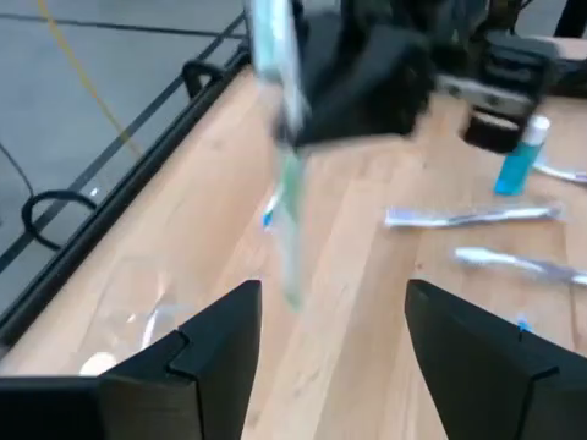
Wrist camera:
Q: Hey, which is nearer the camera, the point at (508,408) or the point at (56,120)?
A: the point at (508,408)
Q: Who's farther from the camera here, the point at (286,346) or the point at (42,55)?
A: the point at (42,55)
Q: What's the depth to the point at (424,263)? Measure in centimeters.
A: about 39.5 centimeters
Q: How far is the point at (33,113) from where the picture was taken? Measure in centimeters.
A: about 225.3 centimeters
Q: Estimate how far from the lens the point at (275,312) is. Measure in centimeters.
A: about 37.5 centimeters
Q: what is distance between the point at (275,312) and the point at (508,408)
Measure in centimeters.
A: about 32.1 centimeters
